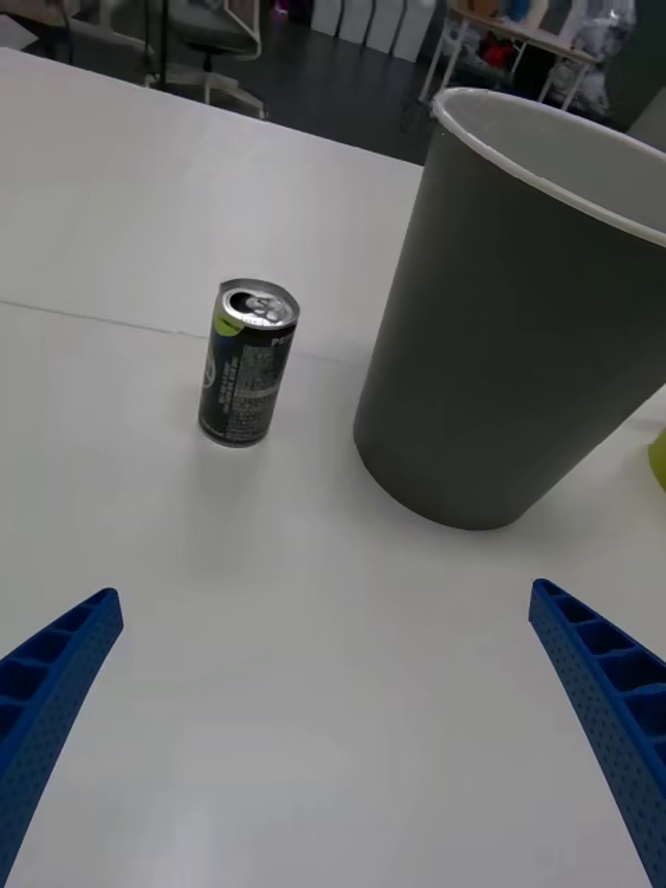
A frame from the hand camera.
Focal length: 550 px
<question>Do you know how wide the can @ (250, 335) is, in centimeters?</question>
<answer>I'd put it at 4.9 centimeters.</answer>
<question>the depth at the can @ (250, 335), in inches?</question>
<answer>Depth: 12.6 inches.</answer>
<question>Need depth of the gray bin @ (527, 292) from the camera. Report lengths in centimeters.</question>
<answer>The gray bin @ (527, 292) sits about 25.9 centimeters away.</answer>
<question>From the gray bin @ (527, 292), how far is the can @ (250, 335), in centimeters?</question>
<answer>About 15.4 centimeters apart.</answer>
